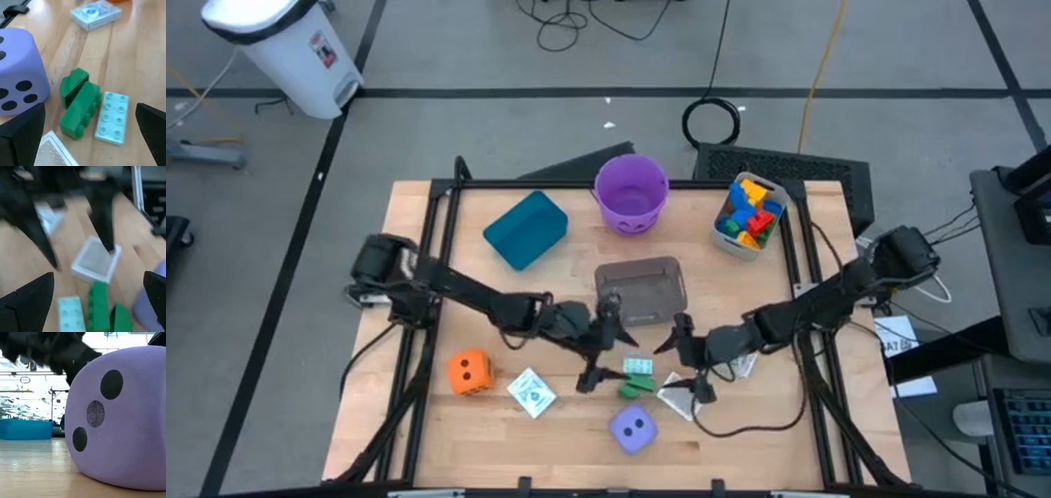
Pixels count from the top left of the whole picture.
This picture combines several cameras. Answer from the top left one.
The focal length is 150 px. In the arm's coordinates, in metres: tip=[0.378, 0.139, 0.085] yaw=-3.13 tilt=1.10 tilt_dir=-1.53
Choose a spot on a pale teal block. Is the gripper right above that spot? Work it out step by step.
Pale teal block: at (112, 117)
Going straight down, the gripper lands at: (91, 147)
Error right in the image ≈ 0.027 m
Error up in the image ≈ 0.032 m
Image right, in the arm's axes = (cos(yaw), sin(yaw)) = (cos(-3.13), sin(-3.13)) = (-1.000, -0.012)
Image up, in the arm's axes = (-sin(yaw), cos(yaw)) = (0.012, -1.000)
Move = error right × image right + error up × image up = 0.027 × (-1.000, -0.012) + 0.032 × (0.012, -1.000) = (-0.027, -0.032) m
Target = tip + move = (0.378, 0.139) + (-0.027, -0.032) = (0.351, 0.107) m
Distance to move = √((-0.027)² + (-0.032)²) = 0.042 m
Lined up (within 0.02 m)? 0.042 ≥ 0.02, so no
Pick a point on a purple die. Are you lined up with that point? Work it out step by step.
Purple die: at (4, 69)
Going straight down, the gripper lands at: (91, 147)
Error right in the image ≈ -0.080 m
Error up in the image ≈ 0.045 m
Image right, in the arm's axes = (cos(yaw), sin(yaw)) = (cos(-3.13), sin(-3.13)) = (-1.000, -0.012)
Image up, in the arm's axes = (-sin(yaw), cos(yaw)) = (0.012, -1.000)
Move = error right × image right + error up × image up = -0.080 × (-1.000, -0.012) + 0.045 × (0.012, -1.000) = (0.081, -0.044) m
Target = tip + move = (0.378, 0.139) + (0.081, -0.044) = (0.459, 0.095) m
Distance to move = √(0.081² + (-0.044)²) = 0.092 m
Lined up (within 0.02 m)? 0.092 ≥ 0.02, so no
